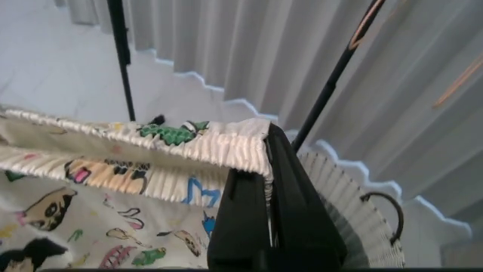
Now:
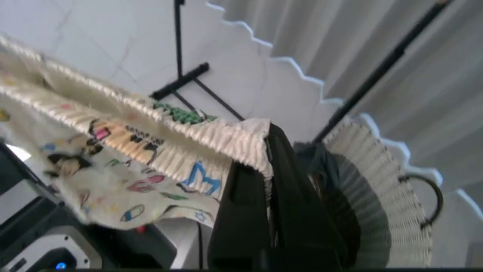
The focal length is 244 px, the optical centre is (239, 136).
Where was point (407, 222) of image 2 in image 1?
[378, 240]
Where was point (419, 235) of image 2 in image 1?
[391, 251]
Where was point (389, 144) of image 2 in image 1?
[349, 165]
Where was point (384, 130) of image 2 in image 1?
[341, 152]
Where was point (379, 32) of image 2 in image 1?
[315, 67]
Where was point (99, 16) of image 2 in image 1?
[42, 83]
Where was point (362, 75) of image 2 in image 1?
[310, 106]
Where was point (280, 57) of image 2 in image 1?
[233, 99]
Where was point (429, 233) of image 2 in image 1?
[399, 248]
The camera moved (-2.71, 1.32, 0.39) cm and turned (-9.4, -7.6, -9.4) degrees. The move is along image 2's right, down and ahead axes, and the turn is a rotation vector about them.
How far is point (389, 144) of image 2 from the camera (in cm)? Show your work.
Match in image 1: (349, 165)
Lens distortion: small
With the camera's turn undone = (349, 165) rotated by (9.4, 7.6, 9.4) degrees = (385, 147)
Shift in x = 385 − 389 = -4 px, too small to triangulate
Depth by eye ≈ 132.3 cm
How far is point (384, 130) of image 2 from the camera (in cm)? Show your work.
Match in image 1: (341, 152)
Lens distortion: small
With the camera's turn undone = (341, 152) rotated by (9.4, 7.6, 9.4) degrees = (380, 132)
Shift in x = 380 − 384 = -4 px, too small to triangulate
Depth by eye ≈ 129.4 cm
